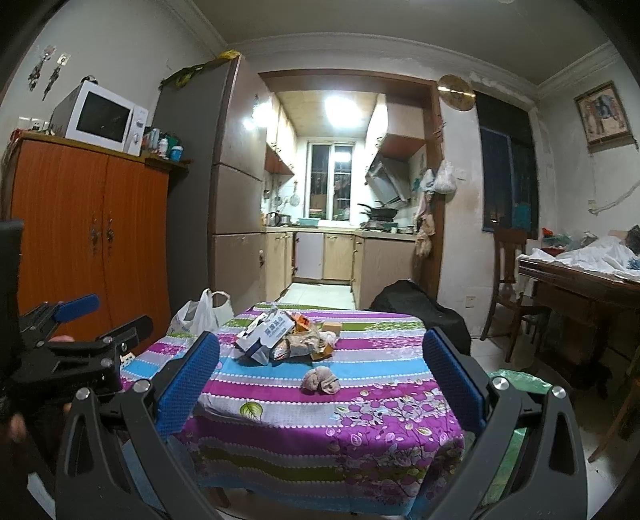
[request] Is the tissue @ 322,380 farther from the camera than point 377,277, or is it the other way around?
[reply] point 377,277
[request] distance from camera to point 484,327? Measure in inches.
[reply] 65.8 inches
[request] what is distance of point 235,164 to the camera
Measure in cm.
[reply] 118.7 centimetres
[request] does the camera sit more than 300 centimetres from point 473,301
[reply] no
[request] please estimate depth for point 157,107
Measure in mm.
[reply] 1056 millimetres
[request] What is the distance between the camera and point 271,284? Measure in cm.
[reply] 230.1 centimetres
